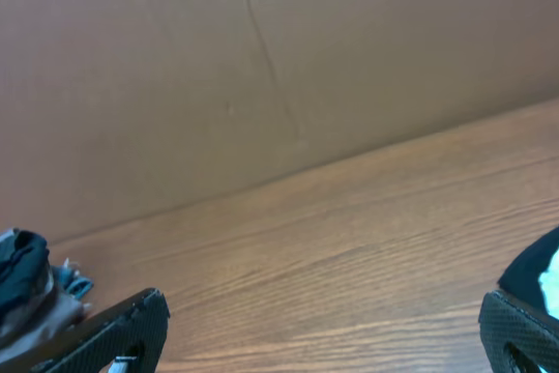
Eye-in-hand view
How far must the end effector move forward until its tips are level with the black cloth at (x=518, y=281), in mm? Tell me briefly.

191 mm ahead.

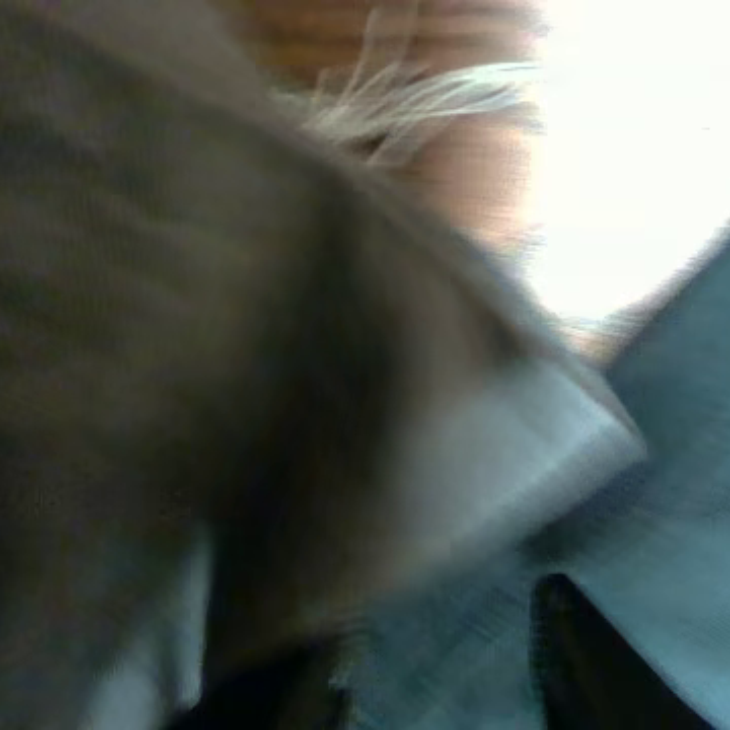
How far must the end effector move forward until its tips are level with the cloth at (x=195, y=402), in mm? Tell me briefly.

10 mm ahead.

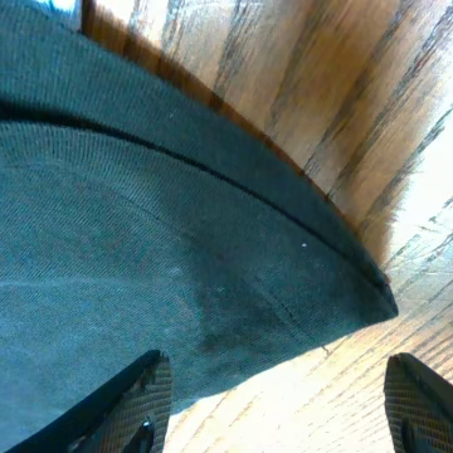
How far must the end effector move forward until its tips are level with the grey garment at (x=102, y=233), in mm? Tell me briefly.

23 mm ahead.

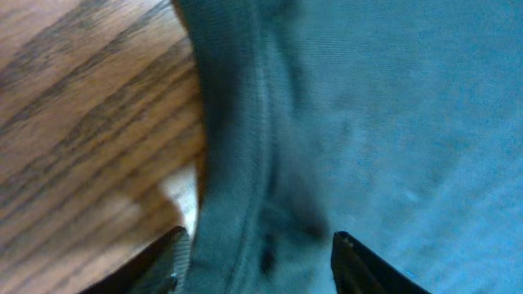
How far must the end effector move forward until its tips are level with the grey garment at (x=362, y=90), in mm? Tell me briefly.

31 mm ahead.

